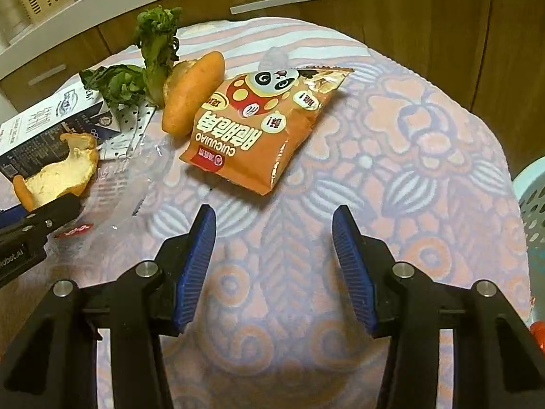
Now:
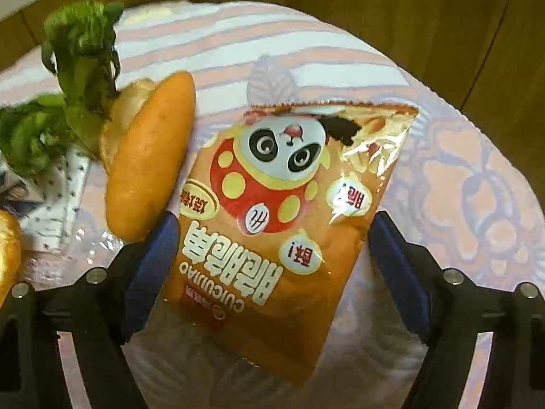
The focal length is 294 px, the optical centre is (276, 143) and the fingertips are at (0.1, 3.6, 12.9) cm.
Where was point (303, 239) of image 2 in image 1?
[277, 114]
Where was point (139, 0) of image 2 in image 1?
[191, 21]
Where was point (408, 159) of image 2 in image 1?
[357, 95]
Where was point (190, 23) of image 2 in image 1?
[226, 32]
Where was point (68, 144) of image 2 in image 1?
[142, 97]
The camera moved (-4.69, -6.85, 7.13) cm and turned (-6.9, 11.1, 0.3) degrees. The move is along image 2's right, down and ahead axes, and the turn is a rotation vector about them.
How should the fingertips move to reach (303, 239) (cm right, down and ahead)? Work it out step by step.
In image 1: (277, 114)
Lens distortion: small
With the camera's turn undone = (277, 114) rotated by (6.9, -11.1, -0.3) degrees = (218, 77)
Disparity in y = 77 - 239 = -162 px
Pixels from centre = 77 - 143 = -66 px
Depth = (focal length · move down - pixels from centre · move ahead) / disparity = (294 · (-6.85) - (-66) · 7.13) / (-162) = (-2013.9 - (-470.58)) / (-162) = -1543.32 / (-162) = 9.5 cm
Right of the camera = (x - centre x) · depth / focal length = (303 - 276) · 9.5 / 294 = 0.9 cm
Down from the camera = (y - centre y) · depth / focal length = (239 - 143) · 9.5 / 294 = 3.1 cm
Offset = (right, down, depth) - fingertips = (0.9, 3.1, 9.5) - (0.1, 3.6, 12.9) = (0.8, -0.5, -3.4) cm
Would the fingertips close on that exact spot? maybe
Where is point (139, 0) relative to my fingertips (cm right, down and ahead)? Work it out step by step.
In image 1: (191, 21)
Lens distortion: too large to triangulate
Depth by eye ≈ 25.0 cm
Right of the camera ≈ -14.0 cm
Down from the camera ≈ -14.5 cm
Offset = (right, down, depth) - fingertips = (-14.0, -14.5, 25.0) - (0.1, 3.6, 12.9) = (-14.1, -18.1, 12.1) cm
Would the fingertips close on that exact spot? no
